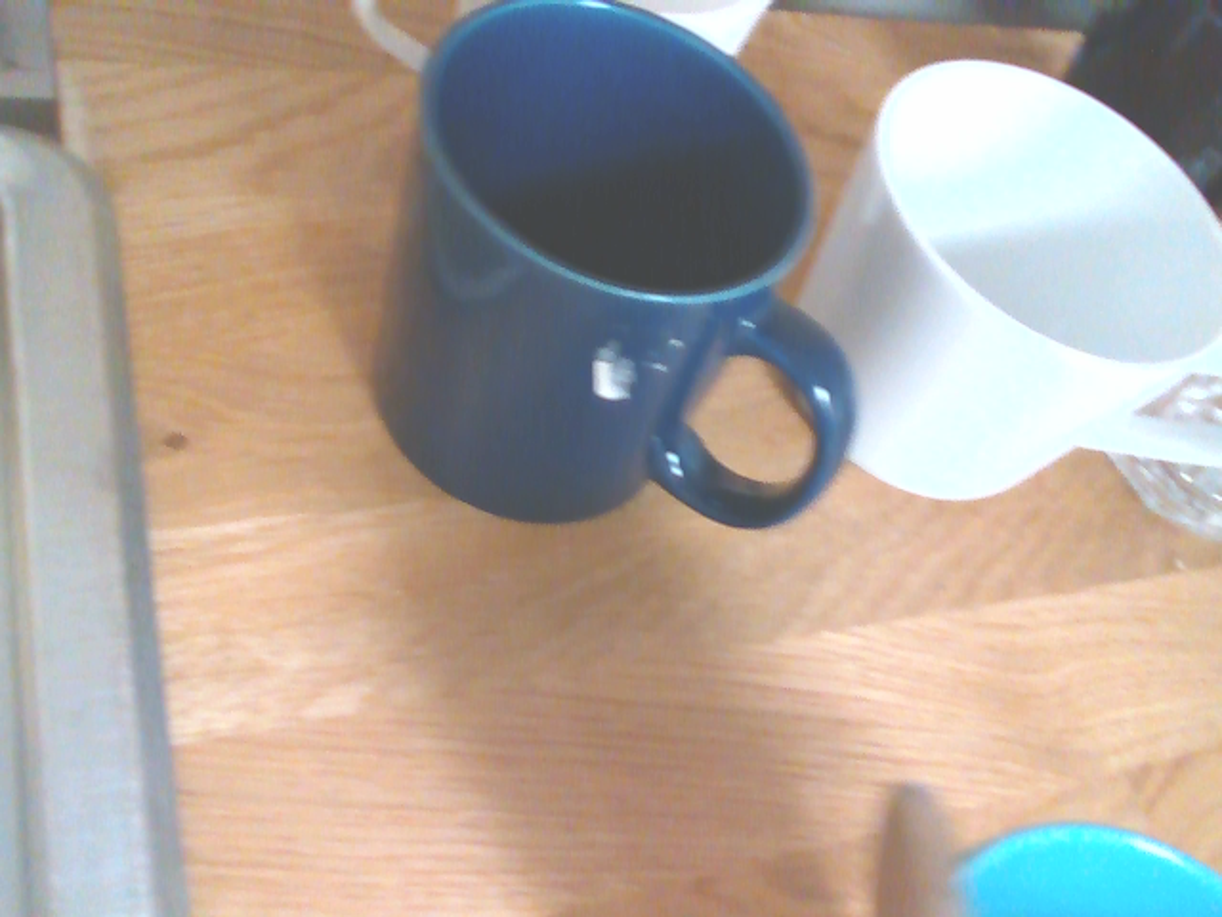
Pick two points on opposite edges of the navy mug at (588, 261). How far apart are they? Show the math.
Real span ≈ 9.0 cm
Edge pixels: (397, 257), (790, 267)
Span in the image = √((790 - 397)² + (267 - 257)²) = 393 px
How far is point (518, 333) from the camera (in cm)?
24.9
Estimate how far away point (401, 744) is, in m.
0.272
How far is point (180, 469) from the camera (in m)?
0.289
